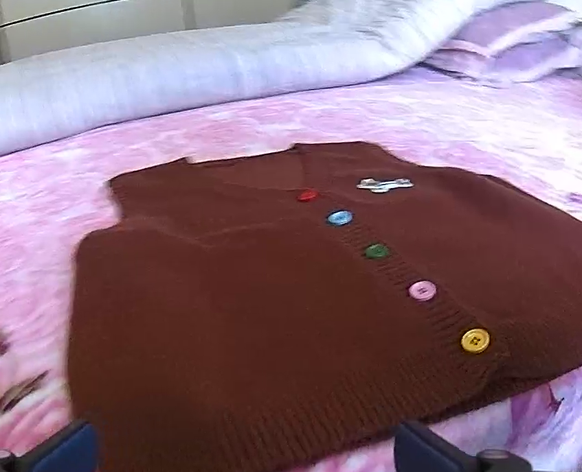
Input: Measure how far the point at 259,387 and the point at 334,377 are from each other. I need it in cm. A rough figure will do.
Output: 4 cm.
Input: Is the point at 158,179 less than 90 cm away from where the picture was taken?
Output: Yes.
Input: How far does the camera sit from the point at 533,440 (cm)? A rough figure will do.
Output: 28 cm.
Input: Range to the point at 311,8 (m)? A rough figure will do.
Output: 1.42 m.
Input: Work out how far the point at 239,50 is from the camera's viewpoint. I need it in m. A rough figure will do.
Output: 0.96 m.
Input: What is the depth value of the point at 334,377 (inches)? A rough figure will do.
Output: 11 in.
